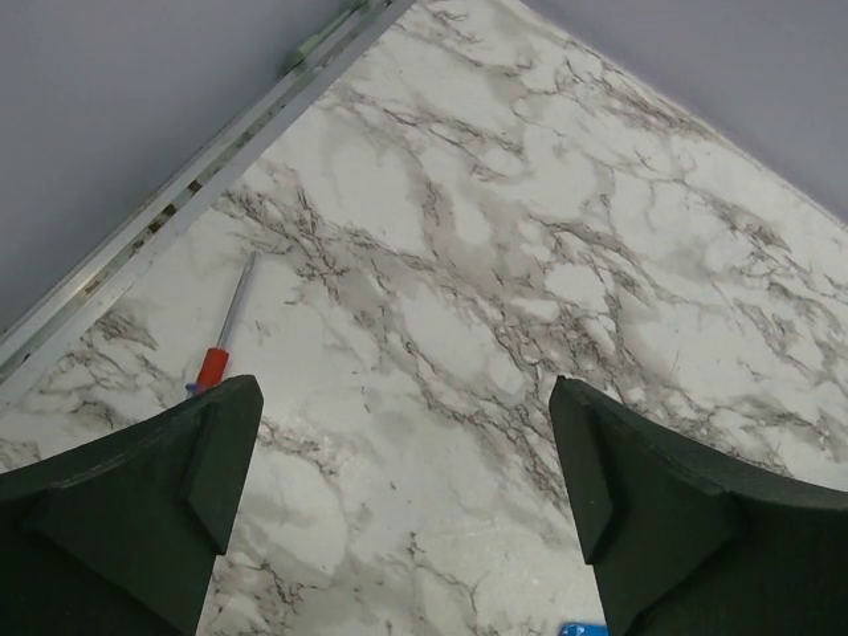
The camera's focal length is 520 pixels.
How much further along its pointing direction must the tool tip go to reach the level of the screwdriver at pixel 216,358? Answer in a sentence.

I'd say 110 mm.

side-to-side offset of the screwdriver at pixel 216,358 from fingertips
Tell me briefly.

Around 125 mm left.

